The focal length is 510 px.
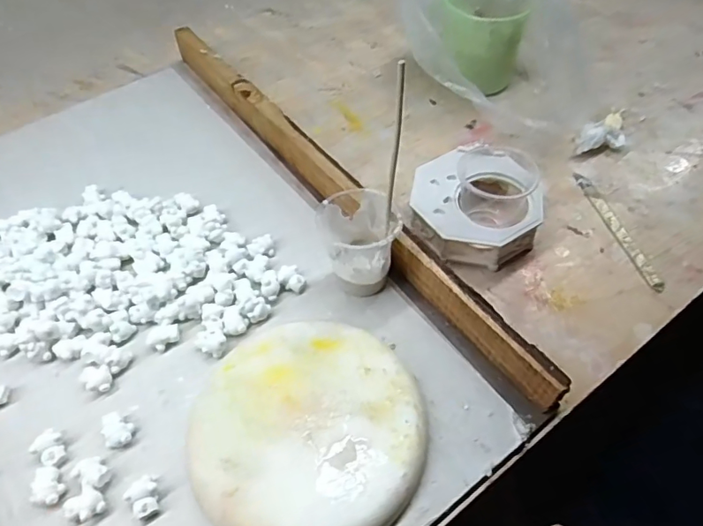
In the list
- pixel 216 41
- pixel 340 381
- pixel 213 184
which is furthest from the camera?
pixel 216 41

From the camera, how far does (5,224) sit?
48.7 centimetres

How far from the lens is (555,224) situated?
48.9 centimetres

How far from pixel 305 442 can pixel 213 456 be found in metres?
0.063

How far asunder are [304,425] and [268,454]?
0.099 ft

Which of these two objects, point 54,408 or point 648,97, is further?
point 648,97

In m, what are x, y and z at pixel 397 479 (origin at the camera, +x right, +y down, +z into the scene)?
(0.030, 0.141, 0.334)

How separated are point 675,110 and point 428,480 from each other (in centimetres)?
49.8

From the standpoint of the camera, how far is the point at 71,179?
0.543 metres

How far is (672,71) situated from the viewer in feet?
1.996

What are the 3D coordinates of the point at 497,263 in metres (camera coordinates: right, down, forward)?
(0.129, 0.000, 0.453)

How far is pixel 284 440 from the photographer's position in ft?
1.155

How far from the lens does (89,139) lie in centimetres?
58.2

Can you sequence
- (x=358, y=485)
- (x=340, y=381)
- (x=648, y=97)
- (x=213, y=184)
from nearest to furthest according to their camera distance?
(x=358, y=485) < (x=340, y=381) < (x=213, y=184) < (x=648, y=97)

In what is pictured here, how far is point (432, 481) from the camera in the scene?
0.351m

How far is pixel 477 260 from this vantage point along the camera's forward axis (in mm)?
464

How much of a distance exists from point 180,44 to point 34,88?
200 mm

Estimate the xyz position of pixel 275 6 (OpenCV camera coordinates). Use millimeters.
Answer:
(-111, -372, 743)

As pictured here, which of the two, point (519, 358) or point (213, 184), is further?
point (213, 184)

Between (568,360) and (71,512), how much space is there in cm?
37.1

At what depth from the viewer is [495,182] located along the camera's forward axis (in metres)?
0.484

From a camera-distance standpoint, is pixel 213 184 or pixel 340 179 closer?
pixel 340 179

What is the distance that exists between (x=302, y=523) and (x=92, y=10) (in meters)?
0.791
